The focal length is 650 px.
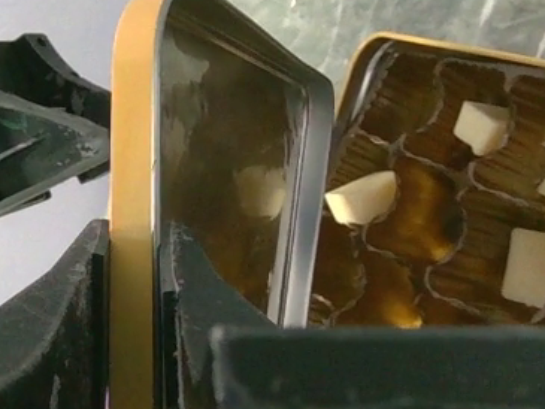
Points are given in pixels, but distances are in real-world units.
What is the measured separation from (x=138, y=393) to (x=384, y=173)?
20.2cm

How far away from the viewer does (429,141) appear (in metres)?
0.29

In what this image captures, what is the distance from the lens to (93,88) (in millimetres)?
368

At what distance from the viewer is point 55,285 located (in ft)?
0.33

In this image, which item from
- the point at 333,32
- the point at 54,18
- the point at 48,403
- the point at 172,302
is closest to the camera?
the point at 48,403

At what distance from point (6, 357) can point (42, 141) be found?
0.25 m

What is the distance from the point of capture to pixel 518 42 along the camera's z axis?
31.0 cm

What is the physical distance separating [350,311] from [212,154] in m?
0.14

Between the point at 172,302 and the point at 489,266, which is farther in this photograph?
the point at 489,266

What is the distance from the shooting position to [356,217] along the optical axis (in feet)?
0.95

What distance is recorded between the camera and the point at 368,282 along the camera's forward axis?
0.975ft

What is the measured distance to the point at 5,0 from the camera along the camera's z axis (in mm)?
656

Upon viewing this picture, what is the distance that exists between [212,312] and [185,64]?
85mm

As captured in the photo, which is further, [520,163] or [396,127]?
[396,127]

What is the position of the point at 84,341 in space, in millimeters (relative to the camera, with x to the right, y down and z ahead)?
(-28, 21, 96)

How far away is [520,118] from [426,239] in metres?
0.06

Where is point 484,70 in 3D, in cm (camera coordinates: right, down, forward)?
(8.1, -5.3, 26.5)

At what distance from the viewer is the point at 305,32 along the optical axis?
46.5cm

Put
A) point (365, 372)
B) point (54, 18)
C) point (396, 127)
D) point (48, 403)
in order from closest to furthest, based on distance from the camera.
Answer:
1. point (365, 372)
2. point (48, 403)
3. point (396, 127)
4. point (54, 18)

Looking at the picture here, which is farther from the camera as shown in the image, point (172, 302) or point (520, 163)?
point (520, 163)

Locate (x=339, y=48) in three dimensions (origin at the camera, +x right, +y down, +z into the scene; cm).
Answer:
(4.2, -10.2, 42.6)

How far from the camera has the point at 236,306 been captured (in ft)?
0.32

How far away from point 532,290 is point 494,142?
0.182 ft
